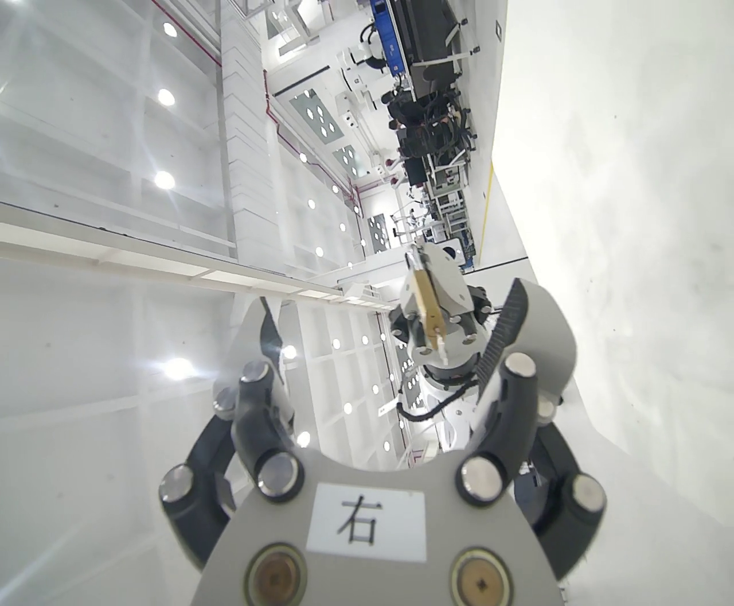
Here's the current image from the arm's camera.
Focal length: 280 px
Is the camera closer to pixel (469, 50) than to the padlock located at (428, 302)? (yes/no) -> No
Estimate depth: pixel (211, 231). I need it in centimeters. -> Looks like 337.2 centimeters.
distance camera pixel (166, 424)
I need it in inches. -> Around 102.2 inches.
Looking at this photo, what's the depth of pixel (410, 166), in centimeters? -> That's 436.4 centimeters.
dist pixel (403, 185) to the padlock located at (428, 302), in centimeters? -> About 630.8 centimeters apart.
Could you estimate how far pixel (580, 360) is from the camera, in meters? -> Roughly 0.460 meters from the viewpoint.
